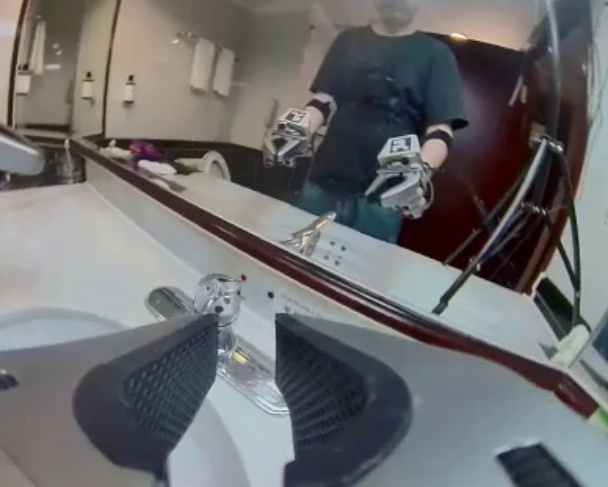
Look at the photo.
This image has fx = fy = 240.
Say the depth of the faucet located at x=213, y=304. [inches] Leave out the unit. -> 9.9
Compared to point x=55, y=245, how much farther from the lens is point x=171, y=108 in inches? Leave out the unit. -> 36.1
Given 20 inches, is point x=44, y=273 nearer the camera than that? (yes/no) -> Yes.
